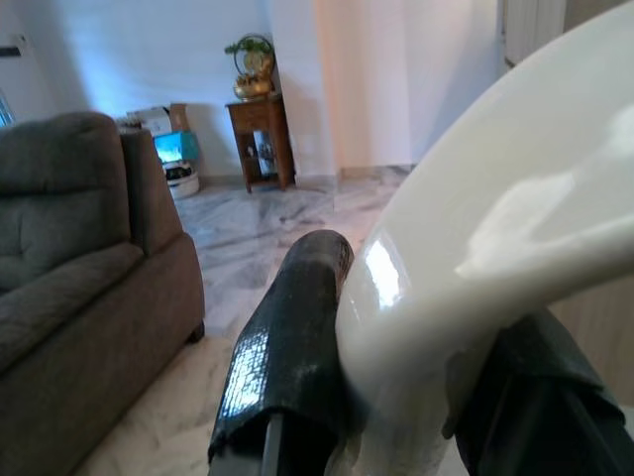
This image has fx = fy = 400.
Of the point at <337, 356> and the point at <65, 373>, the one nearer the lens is the point at <337, 356>.
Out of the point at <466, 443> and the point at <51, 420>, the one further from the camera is the point at <51, 420>.
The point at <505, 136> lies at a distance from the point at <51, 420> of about 118 cm.
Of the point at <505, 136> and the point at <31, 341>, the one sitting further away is the point at <31, 341>.
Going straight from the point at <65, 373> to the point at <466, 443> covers 114 cm.
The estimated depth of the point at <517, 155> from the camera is 6 cm.
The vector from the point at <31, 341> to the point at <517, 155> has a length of 111 cm.
